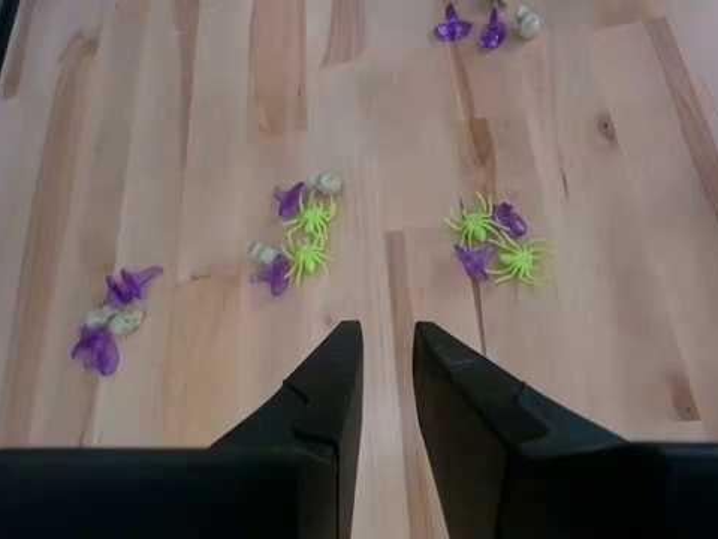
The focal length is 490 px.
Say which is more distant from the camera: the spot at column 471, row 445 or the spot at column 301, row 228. spot at column 301, row 228
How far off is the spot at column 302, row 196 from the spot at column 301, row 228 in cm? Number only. 2.1
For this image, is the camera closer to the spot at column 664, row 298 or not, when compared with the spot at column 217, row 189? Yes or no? Yes
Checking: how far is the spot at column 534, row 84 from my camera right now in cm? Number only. 28.4
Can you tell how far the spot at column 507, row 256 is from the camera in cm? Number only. 25.0
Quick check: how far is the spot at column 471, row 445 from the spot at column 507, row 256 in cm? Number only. 19.0
